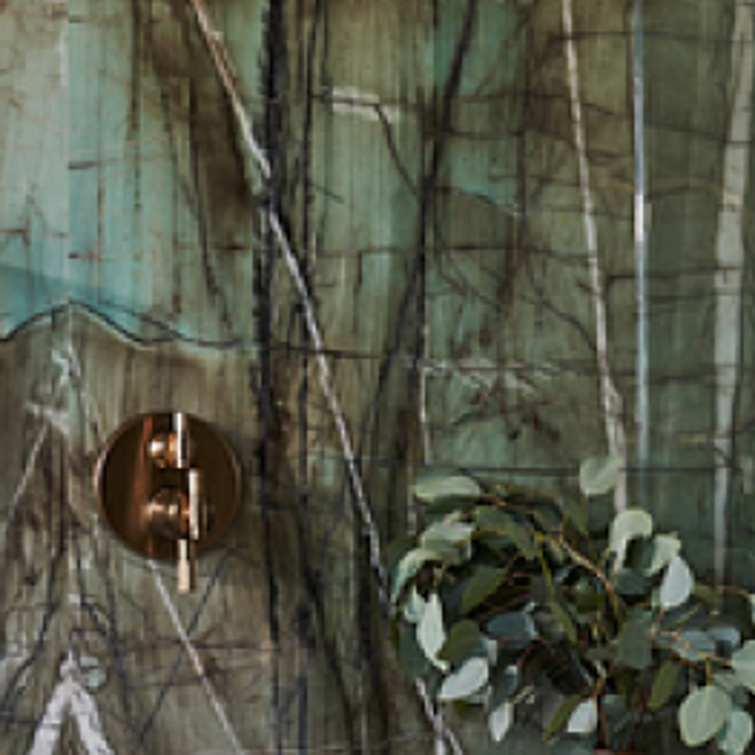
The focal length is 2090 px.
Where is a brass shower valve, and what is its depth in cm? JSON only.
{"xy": [167, 489], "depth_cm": 237.4}
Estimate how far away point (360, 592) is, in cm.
245.6
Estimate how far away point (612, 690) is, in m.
2.262
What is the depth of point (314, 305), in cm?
244.9
